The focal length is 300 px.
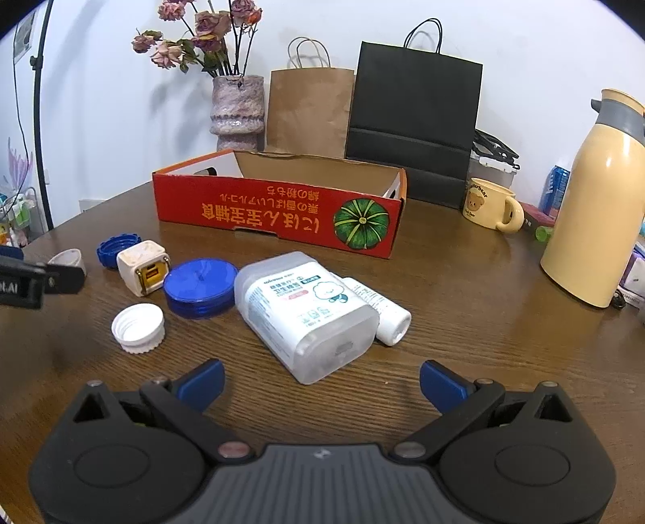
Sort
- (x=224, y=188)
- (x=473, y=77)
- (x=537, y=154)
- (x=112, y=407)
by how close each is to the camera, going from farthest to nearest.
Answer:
(x=537, y=154) → (x=473, y=77) → (x=224, y=188) → (x=112, y=407)

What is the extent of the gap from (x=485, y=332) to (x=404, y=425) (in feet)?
0.438

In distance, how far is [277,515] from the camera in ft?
0.125

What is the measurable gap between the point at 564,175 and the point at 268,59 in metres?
0.791

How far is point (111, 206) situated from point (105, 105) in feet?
2.430

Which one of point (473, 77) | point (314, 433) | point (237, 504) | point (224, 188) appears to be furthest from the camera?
point (473, 77)

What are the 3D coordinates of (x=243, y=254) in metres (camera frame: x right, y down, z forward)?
(-0.087, -0.040, 0.315)

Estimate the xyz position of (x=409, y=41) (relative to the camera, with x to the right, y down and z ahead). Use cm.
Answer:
(19.9, -58.2, 49.4)

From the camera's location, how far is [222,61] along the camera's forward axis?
1.669 feet

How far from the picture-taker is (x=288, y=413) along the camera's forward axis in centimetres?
16.3

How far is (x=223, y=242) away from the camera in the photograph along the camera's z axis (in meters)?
0.337

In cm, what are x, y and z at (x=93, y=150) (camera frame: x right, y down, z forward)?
(-93.3, -56.9, 83.9)

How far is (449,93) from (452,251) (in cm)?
35.4

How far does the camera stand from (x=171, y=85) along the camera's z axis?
0.666 meters

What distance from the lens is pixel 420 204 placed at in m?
0.562

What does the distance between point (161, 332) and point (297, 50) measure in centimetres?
72.4

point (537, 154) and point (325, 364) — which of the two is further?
point (537, 154)

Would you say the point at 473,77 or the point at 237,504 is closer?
the point at 237,504

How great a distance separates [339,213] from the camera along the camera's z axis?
12.46 inches

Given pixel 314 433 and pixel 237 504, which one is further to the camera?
pixel 314 433

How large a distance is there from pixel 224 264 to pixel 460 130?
0.523 metres

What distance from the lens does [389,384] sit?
18.7 cm

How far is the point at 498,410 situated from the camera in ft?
0.250
